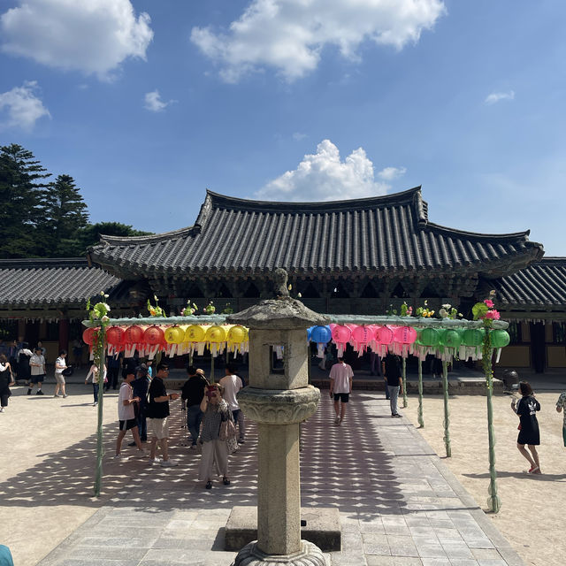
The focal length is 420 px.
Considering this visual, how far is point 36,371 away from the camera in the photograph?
16.7 meters

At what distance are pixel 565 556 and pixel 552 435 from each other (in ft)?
22.3

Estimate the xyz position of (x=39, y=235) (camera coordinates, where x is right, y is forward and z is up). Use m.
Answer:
(-22.64, 39.16, 4.40)

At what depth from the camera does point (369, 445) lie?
9.80 meters

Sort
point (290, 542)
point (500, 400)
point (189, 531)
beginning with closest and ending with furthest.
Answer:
point (290, 542)
point (189, 531)
point (500, 400)

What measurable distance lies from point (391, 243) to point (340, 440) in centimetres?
1114

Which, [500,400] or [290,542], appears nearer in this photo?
[290,542]

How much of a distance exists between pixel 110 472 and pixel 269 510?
5.05m

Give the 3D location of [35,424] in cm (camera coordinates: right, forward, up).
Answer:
(-704, 1199, -404)

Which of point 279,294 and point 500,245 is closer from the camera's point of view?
point 279,294

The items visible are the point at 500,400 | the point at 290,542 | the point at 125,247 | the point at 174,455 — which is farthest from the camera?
the point at 125,247

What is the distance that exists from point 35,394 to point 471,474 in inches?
623

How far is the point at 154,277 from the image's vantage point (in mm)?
18172

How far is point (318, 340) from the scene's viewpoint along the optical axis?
30.8ft

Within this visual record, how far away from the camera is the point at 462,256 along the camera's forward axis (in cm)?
1744

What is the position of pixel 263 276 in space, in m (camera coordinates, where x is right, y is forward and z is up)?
(-0.85, 17.98, 0.28)

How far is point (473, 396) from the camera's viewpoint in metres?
16.3

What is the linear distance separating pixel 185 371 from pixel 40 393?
5652 millimetres

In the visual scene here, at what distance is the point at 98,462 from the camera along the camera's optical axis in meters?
7.16

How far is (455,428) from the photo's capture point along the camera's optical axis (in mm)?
11555

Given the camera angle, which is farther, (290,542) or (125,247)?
(125,247)

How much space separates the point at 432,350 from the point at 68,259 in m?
22.5

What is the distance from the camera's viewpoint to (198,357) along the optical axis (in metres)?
20.2
